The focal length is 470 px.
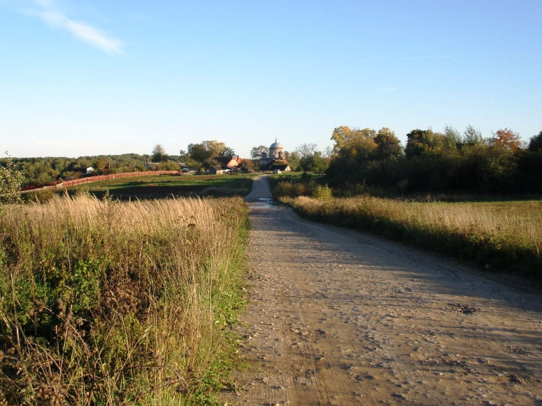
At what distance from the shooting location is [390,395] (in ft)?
15.3

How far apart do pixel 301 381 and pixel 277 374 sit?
0.35 metres

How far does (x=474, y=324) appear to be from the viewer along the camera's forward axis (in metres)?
6.89

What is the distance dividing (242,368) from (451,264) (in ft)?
28.0

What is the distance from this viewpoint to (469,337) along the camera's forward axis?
6.30m

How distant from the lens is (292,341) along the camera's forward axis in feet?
20.9

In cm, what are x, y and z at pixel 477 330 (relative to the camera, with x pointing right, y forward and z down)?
(287, 661, 177)

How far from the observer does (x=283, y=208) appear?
42699 millimetres

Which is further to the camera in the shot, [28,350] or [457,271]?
[457,271]

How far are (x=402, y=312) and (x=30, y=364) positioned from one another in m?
5.52

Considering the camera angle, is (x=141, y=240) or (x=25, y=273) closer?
(x=25, y=273)

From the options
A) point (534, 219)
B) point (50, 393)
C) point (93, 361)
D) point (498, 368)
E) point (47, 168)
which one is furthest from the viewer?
point (47, 168)

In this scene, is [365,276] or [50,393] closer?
[50,393]

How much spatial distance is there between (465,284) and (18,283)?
8.23 meters

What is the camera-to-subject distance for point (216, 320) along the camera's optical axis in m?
6.59

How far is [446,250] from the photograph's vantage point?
1396 cm

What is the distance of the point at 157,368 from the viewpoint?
3908 mm

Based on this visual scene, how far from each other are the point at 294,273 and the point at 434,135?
63.6 meters

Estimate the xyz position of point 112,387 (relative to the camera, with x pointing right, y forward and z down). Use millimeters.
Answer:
(-1307, 3909, 1529)

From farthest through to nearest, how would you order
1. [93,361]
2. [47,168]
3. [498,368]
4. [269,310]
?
[47,168] → [269,310] → [498,368] → [93,361]

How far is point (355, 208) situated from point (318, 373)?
1955 centimetres

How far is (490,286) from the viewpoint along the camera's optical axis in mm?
9616

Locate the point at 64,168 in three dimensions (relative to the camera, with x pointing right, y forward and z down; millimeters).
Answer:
(-31862, 72982, -5384)
